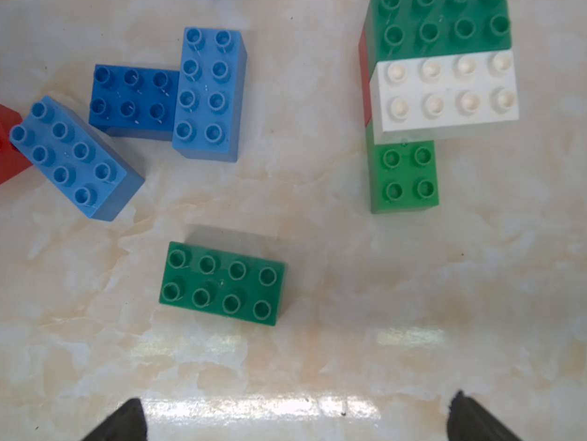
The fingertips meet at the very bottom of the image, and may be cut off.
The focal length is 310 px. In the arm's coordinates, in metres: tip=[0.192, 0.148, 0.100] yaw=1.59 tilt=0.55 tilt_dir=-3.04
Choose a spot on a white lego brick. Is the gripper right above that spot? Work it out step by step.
White lego brick: at (430, 95)
Where the gripper would land: (310, 349)
Gap right in the image: about 0.058 m
Gap up in the image: about 0.123 m
Image right, in the arm's axes = (cos(yaw), sin(yaw)) = (cos(1.59), sin(1.59)) = (-0.019, 1.000)
Image up, in the arm's axes = (-sin(yaw), cos(yaw)) = (-1.000, -0.019)
Move = gap right * image right + gap up * image up = 0.058 * (-0.019, 1.000) + 0.123 * (-1.000, -0.019) = (-0.124, 0.056) m
Goal = tip + move = (0.192, 0.148) + (-0.124, 0.056) = (0.068, 0.204) m
Distance to move = sqrt((-0.124)^2 + 0.056^2) = 0.136 m
Lined up (within 0.02 m)? 0.136 >= 0.02, so no
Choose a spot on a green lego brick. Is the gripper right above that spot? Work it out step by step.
Green lego brick: at (218, 282)
Where the gripper would land: (310, 349)
Gap right in the image: about -0.049 m
Gap up in the image: about 0.037 m
Image right, in the arm's axes = (cos(yaw), sin(yaw)) = (cos(1.59), sin(1.59)) = (-0.019, 1.000)
Image up, in the arm's axes = (-sin(yaw), cos(yaw)) = (-1.000, -0.019)
Move = gap right * image right + gap up * image up = -0.049 * (-0.019, 1.000) + 0.037 * (-1.000, -0.019) = (-0.036, -0.050) m
Goal = tip + move = (0.192, 0.148) + (-0.036, -0.050) = (0.156, 0.098) m
Distance to move = sqrt((-0.036)^2 + (-0.050)^2) = 0.062 m
Lined up (within 0.02 m)? 0.062 >= 0.02, so no
